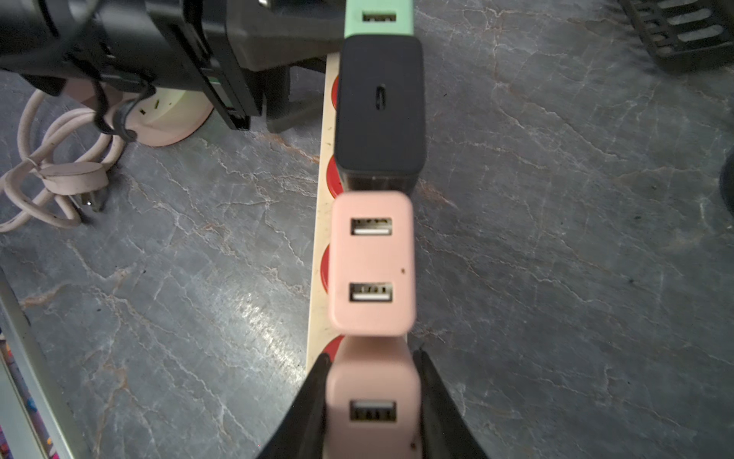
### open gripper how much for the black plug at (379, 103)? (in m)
About 0.027 metres

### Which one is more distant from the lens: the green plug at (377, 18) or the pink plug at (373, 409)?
The green plug

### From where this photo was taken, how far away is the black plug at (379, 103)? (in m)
About 0.079 metres

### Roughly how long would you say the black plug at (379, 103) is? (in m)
About 0.048 metres

